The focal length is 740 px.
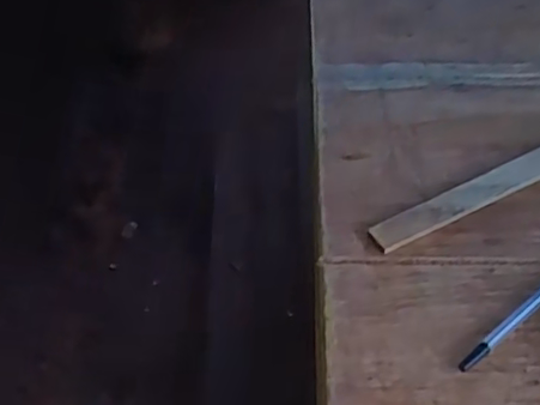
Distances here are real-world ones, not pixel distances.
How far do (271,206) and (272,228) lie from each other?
0.05 metres

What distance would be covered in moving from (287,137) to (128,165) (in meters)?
0.37

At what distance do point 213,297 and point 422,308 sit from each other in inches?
43.74

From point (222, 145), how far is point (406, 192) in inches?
45.52

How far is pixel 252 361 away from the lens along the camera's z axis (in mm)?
1507

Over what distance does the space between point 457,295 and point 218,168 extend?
4.017 feet

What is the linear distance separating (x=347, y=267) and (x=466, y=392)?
0.12 meters

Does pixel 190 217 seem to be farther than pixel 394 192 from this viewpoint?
Yes

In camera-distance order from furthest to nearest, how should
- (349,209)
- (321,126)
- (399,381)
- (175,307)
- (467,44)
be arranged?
(175,307) → (467,44) → (321,126) → (349,209) → (399,381)

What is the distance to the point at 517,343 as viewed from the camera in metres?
0.49

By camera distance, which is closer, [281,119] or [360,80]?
[360,80]

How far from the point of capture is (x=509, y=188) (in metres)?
0.58

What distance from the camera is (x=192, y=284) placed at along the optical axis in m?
1.61

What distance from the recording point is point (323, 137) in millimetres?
638

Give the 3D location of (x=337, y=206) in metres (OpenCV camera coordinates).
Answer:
(0.052, 0.003, 0.578)

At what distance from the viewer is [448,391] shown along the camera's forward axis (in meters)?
0.47

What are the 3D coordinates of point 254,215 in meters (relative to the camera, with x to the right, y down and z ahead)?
(-0.035, 0.028, 1.642)

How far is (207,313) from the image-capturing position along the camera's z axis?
1.58 meters

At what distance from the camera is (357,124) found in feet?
2.11

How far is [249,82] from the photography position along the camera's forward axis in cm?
168.2

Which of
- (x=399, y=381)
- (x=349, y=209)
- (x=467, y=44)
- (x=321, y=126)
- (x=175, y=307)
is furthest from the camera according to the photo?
(x=175, y=307)

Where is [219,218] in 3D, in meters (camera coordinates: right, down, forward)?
(-0.111, 0.036, 1.635)
